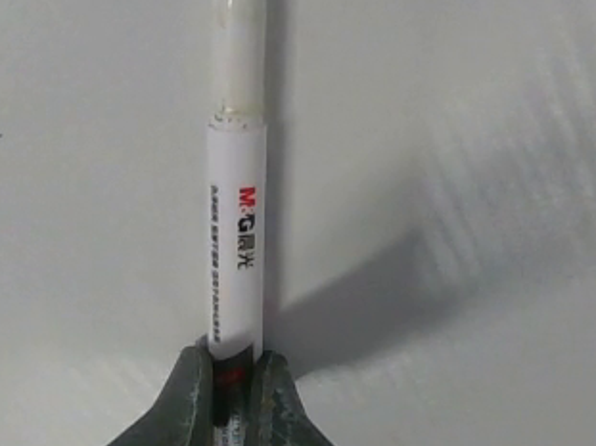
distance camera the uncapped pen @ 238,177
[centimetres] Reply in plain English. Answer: Along the camera's viewing axis, the uncapped pen @ 238,177 is 12 cm out.
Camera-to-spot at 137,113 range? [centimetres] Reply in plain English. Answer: The spot at 137,113 is at a depth of 12 cm.
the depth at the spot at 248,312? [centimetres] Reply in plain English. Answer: The spot at 248,312 lies at roughly 13 cm from the camera.
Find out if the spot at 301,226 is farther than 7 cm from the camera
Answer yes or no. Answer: Yes
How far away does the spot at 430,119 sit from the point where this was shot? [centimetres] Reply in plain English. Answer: The camera's distance to the spot at 430,119 comes out to 12 cm.
